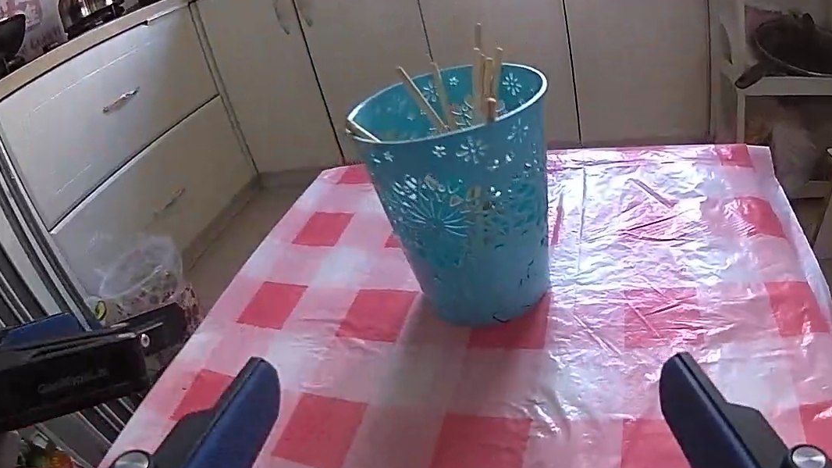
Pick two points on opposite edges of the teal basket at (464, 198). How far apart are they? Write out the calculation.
Actual size ≈ 19.1 cm
Edges: (447, 70), (451, 322)
Size in pixels = √((451 − 447)² + (322 − 70)²) = 252 px
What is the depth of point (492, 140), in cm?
25.7
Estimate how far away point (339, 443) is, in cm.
27.9
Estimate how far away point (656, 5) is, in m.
1.03
